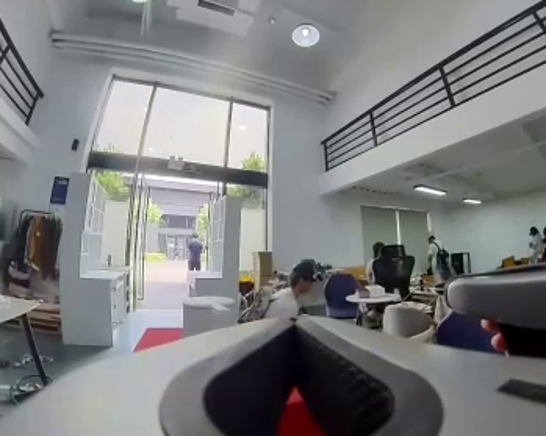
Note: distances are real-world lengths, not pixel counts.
Straight-line distance, the spot at pixel [470, 114] to the spot at pixel [183, 105]: 4.17 m.
Between the spot at pixel [183, 105] and the spot at pixel [470, 114], the more distant from the lens is the spot at pixel [183, 105].
The range from the camera to the spot at pixel [346, 255] is 4.26 m.
